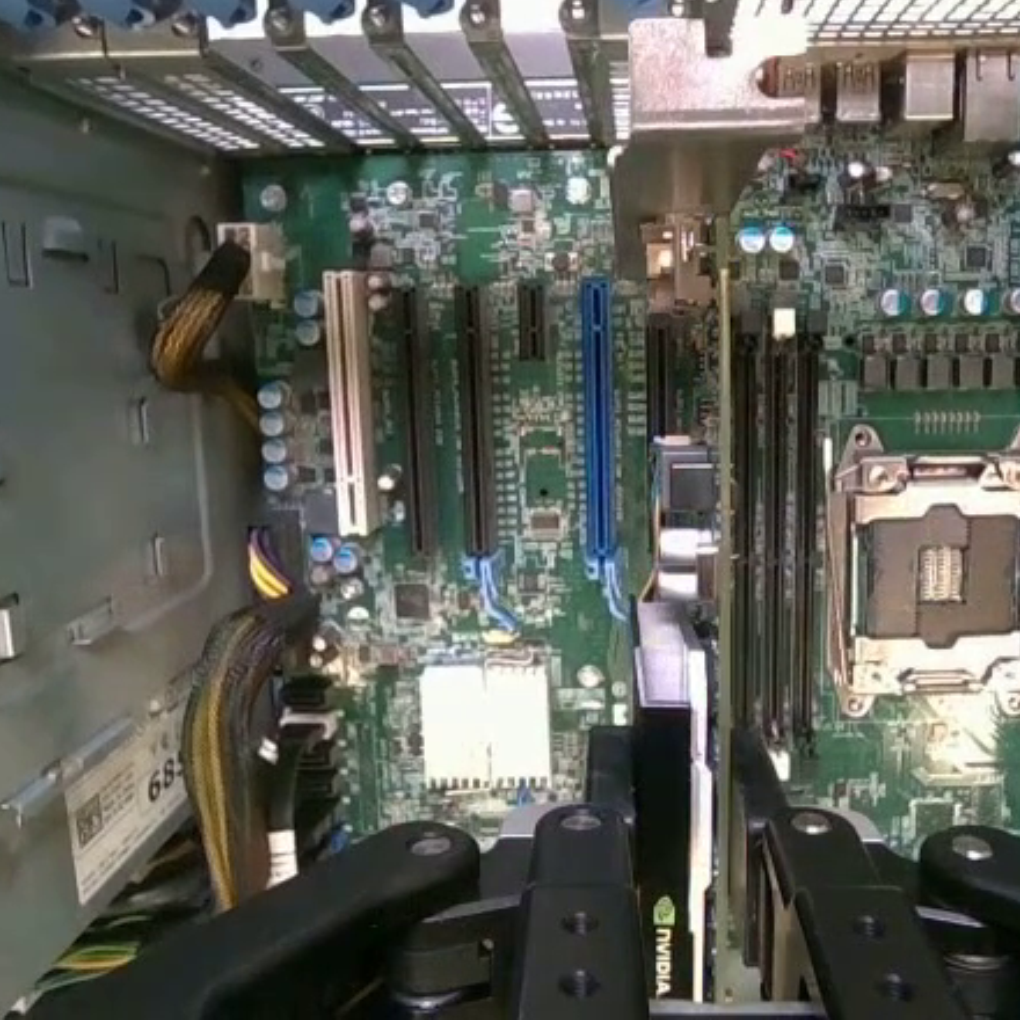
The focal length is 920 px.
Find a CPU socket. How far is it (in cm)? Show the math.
Position in the image: (942, 538)
Opposite edges: (942, 455), (942, 691)
Span in the image = 691 - 455 = 236 px
Actual span ≈ 8.2 cm
Depth = focal length · actual span / span in the image = 920 · 8.2 / 236 = 32.0 cm
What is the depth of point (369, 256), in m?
0.298
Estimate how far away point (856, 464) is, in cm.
30.4
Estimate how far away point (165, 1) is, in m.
0.185
